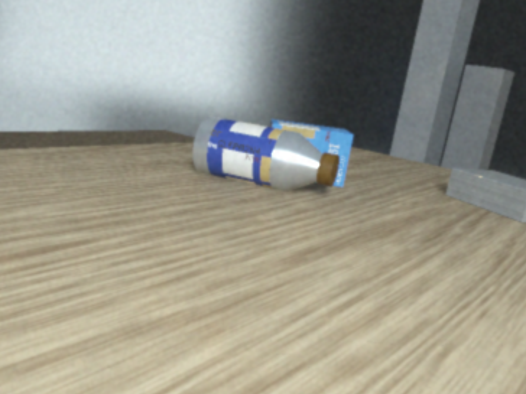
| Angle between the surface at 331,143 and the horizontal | 90 deg |
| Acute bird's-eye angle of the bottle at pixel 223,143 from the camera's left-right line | 20 deg |
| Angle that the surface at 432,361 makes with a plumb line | 90 deg |
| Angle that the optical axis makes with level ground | 13 deg |
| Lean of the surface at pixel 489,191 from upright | 0 deg |
